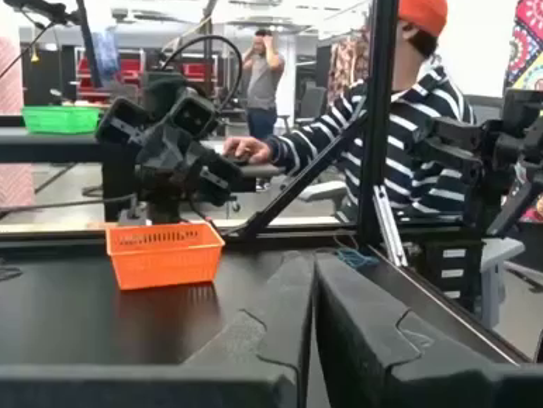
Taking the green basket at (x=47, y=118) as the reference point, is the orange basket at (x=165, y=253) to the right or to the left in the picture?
right
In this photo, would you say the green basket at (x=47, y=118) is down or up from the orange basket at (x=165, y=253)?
up
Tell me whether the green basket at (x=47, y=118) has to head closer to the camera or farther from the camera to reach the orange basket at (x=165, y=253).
closer
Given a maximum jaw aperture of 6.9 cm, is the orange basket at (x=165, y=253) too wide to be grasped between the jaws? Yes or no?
Yes.
